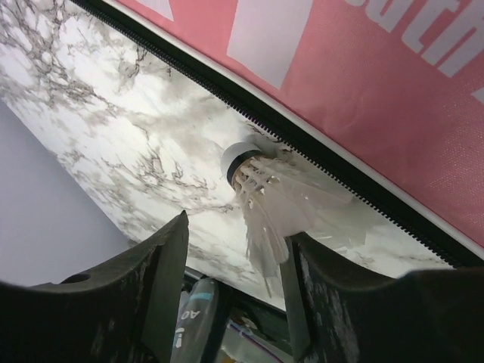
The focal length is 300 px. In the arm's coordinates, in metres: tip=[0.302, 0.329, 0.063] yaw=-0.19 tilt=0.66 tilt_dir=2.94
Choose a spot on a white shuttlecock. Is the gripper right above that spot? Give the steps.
White shuttlecock: pixel (265, 196)
Where the gripper would land: (263, 188)
Error right in the picture ≈ 0.011 m
Error up in the picture ≈ 0.017 m, after correcting for the viewing angle (in raw pixels, the point is below the landing spot)
Picture right, in the arm's axes = (cos(yaw), sin(yaw)) = (cos(-0.19), sin(-0.19)) = (0.982, -0.189)
Picture up, in the arm's axes = (-sin(yaw), cos(yaw)) = (0.189, 0.982)
Move = error right · picture right + error up · picture up = 0.011 · (0.982, -0.189) + 0.017 · (0.189, 0.982) = (0.014, 0.015) m
Target = tip + move = (0.302, 0.329) + (0.014, 0.015) = (0.316, 0.344) m
Distance to move = √(0.014² + 0.015²) = 0.021 m
Lined up (within 0.02 m)? 0.021 ≥ 0.02, so no
